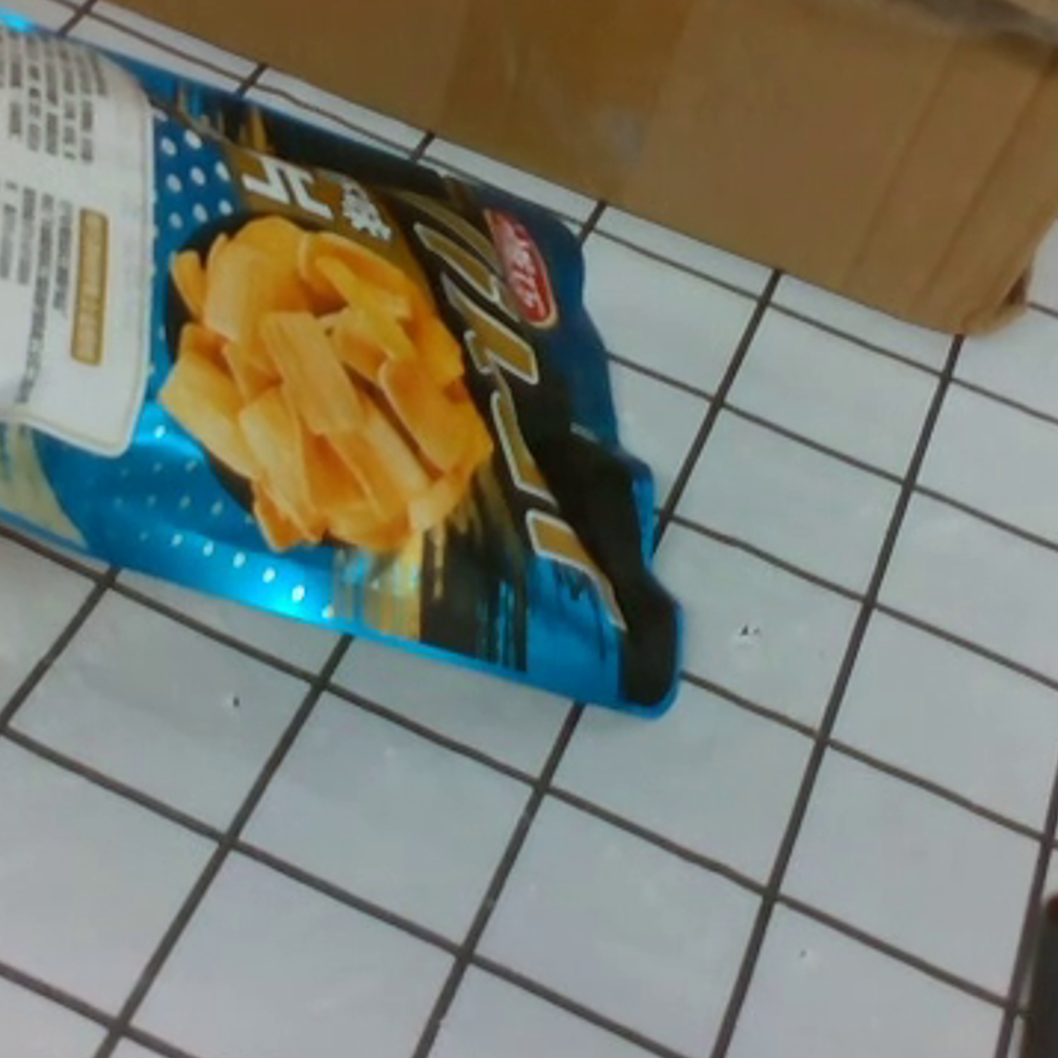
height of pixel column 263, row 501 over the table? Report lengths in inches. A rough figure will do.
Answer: 2
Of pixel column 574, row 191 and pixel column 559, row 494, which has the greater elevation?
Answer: pixel column 559, row 494
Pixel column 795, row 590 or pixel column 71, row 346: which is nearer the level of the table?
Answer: pixel column 795, row 590
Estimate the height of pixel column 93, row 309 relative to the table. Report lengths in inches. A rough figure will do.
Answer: 3
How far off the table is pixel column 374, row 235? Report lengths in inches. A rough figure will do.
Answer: 2
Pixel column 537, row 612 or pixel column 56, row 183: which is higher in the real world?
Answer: pixel column 56, row 183
